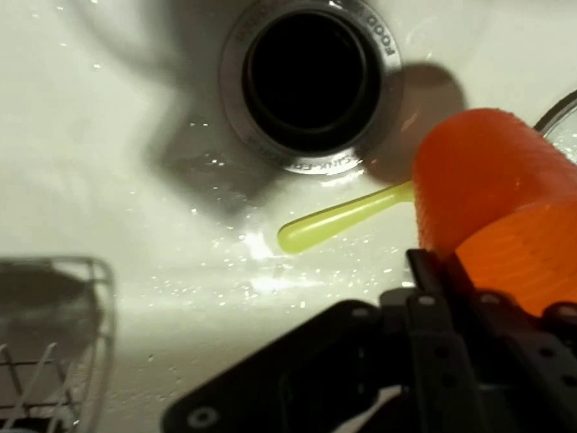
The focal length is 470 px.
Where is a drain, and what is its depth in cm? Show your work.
Pixel: (309, 68)
Opposite edges: (245, 59), (376, 103)
Size in the image = sqrt((376 - 245)^2 + (103 - 59)^2) = 138 px
Physical size: about 8.6 cm
Depth = focal length * physical size / size in the image = 470 * 8.6 / 138 = 29.3 cm
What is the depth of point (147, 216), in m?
0.31
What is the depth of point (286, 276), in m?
0.35
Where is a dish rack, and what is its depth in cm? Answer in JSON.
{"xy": [19, 310], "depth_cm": 31.7}
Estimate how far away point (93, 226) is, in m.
0.31
